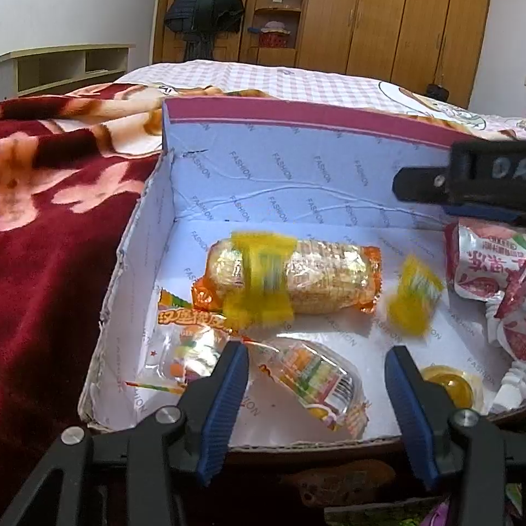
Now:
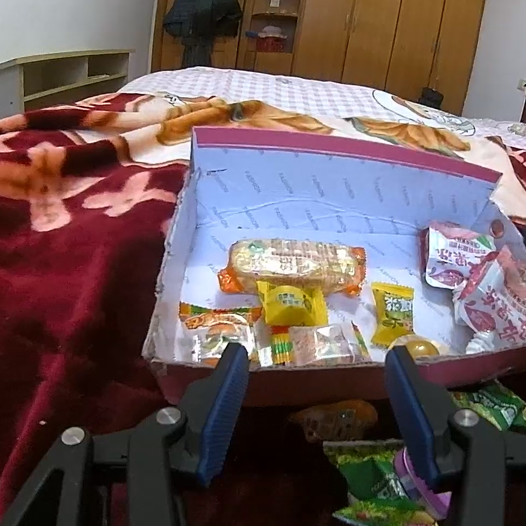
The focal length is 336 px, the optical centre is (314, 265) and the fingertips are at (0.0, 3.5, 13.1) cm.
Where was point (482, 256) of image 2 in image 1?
[521, 261]
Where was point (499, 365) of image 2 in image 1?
out of view
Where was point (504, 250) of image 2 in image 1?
out of view
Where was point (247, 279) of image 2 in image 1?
[229, 293]
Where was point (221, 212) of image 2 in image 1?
[203, 203]
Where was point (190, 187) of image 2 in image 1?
[162, 173]
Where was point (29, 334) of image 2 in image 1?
out of view
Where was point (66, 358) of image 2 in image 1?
[3, 393]
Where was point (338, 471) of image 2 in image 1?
out of view
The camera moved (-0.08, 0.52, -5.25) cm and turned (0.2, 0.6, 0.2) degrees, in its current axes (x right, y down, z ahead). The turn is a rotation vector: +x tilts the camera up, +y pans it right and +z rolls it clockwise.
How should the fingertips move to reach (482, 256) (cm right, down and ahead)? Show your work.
In image 1: (521, 261)
Lens distortion: too large to triangulate
Estimated depth ≈ 26.0 cm
Right of the camera ≈ 14.4 cm
Down from the camera ≈ -0.7 cm
From the fingertips = (right, down, depth) − fingertips = (14.4, -0.7, 26.0) − (0.0, 3.5, 13.1) = (14.4, -4.2, 12.9) cm
Between the fingers? no
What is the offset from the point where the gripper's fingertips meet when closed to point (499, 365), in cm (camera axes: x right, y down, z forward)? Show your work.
In image 1: out of view, so can't triangulate
Estimated depth ≈ 18.5 cm
Right of the camera ≈ 11.9 cm
Down from the camera ≈ 6.5 cm
From the fingertips = (right, down, depth) − fingertips = (11.9, 6.5, 18.5) − (0.0, 3.5, 13.1) = (11.9, 3.0, 5.4) cm
Between the fingers? no
